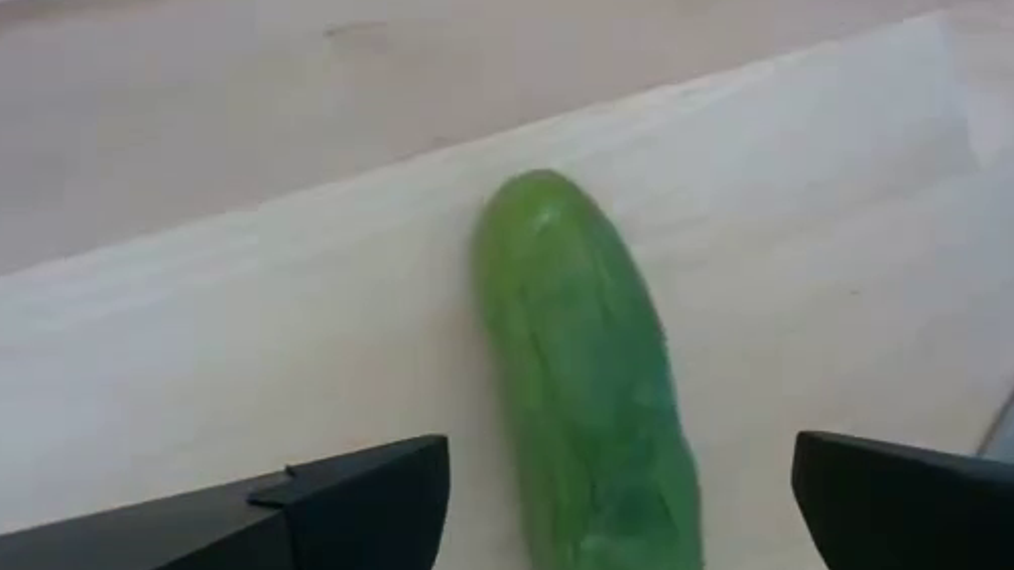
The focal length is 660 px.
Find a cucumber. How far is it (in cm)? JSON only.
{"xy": [589, 450], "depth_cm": 13.2}
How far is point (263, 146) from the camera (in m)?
0.141
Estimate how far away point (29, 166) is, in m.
0.130
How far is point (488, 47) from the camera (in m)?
0.153
